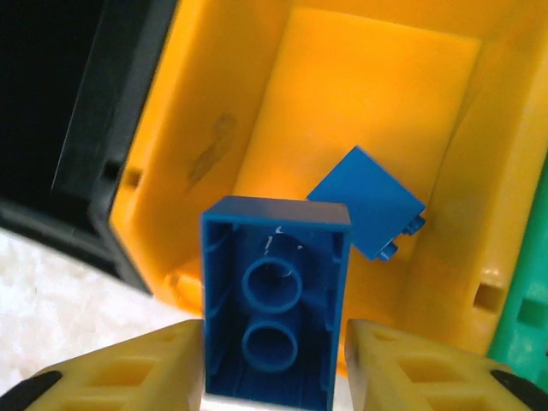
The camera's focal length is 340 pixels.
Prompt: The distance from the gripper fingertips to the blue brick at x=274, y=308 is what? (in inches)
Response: 0.8 inches in a straight line.

